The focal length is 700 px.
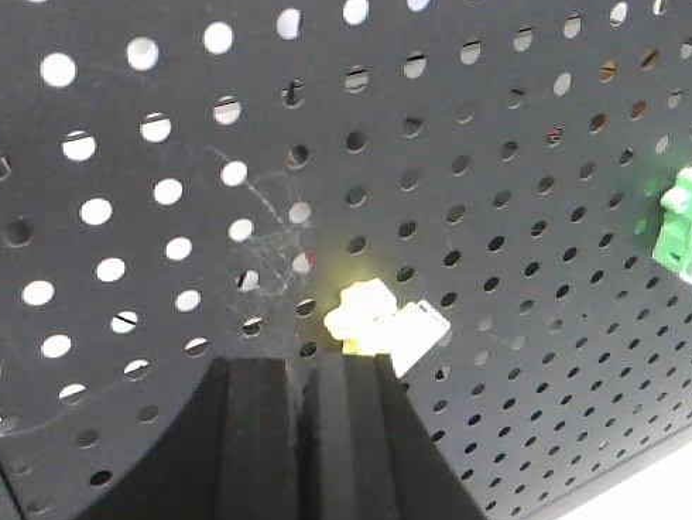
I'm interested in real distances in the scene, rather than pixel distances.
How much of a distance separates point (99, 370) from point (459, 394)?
133 mm

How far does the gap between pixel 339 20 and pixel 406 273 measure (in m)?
0.09

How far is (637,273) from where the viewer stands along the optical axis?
27.3 cm

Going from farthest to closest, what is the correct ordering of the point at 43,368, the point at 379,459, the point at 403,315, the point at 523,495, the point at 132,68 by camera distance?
the point at 523,495
the point at 403,315
the point at 43,368
the point at 132,68
the point at 379,459

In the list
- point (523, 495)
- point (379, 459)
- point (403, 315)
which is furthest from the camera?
point (523, 495)

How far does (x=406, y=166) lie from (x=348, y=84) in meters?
0.03

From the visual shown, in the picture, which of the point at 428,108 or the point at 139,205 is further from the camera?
the point at 428,108

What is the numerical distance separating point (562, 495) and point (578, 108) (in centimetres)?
20.4

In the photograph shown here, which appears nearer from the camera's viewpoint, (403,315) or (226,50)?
(226,50)

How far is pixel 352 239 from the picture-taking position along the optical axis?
0.638ft

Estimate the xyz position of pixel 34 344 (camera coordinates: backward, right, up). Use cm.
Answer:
(-16.3, -7.4, -2.0)

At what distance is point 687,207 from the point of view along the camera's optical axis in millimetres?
235

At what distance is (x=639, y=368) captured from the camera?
314mm

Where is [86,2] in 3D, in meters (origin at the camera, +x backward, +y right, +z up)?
(-0.131, -0.050, 0.050)

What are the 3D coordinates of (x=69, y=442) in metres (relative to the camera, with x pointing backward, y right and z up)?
(-0.183, -0.073, -0.048)

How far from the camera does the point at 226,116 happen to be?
15.6 centimetres

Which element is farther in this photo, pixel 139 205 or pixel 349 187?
pixel 349 187

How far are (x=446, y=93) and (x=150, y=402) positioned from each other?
115 mm

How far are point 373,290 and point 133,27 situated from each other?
0.10 metres

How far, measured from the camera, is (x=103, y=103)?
0.14 metres

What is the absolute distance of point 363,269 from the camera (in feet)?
0.66

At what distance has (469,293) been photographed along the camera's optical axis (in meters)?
0.23

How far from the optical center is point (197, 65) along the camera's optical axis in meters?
0.15
